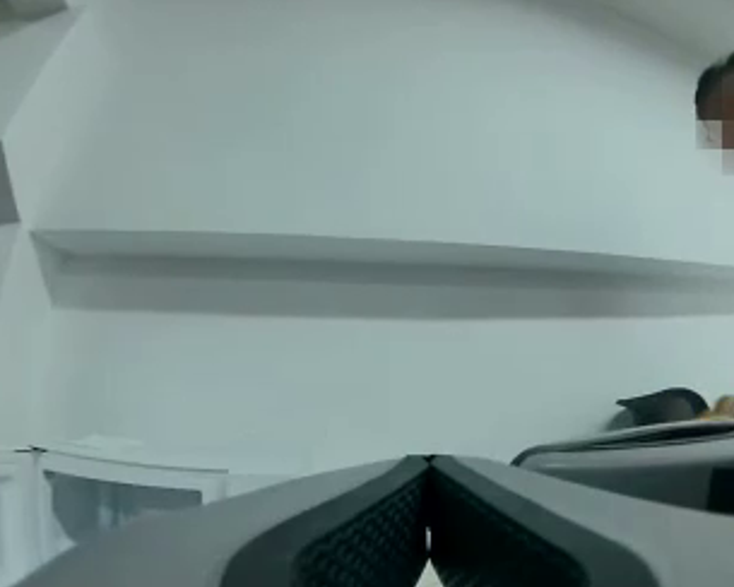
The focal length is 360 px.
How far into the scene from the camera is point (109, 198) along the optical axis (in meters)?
0.812

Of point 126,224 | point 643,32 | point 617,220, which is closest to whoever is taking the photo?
point 126,224

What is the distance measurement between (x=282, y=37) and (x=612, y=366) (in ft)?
4.871

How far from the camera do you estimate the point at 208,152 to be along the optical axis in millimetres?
873

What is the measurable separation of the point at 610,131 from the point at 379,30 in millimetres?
911

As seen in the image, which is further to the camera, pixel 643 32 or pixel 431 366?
pixel 643 32

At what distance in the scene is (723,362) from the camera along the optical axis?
96.9 cm

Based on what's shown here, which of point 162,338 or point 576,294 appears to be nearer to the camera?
point 162,338

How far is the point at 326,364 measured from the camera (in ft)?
2.929

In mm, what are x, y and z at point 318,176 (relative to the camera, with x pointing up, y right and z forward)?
(285, -122, 873)

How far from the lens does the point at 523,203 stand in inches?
35.69

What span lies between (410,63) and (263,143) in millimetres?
556

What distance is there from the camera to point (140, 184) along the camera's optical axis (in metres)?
0.830

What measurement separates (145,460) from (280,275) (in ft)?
1.831

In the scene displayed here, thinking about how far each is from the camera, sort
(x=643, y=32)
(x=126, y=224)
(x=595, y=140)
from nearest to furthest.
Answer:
1. (x=126, y=224)
2. (x=595, y=140)
3. (x=643, y=32)

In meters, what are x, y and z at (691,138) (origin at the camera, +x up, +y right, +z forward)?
(0.705, 1.425, 1.142)

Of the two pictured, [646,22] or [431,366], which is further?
[646,22]

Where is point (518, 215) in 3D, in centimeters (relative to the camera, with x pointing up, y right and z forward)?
(21.0, 39.8, 89.1)

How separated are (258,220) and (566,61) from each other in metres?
1.354

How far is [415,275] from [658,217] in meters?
0.855

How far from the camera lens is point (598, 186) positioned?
962 mm

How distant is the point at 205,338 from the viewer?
2.922ft

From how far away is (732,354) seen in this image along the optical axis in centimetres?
98.2
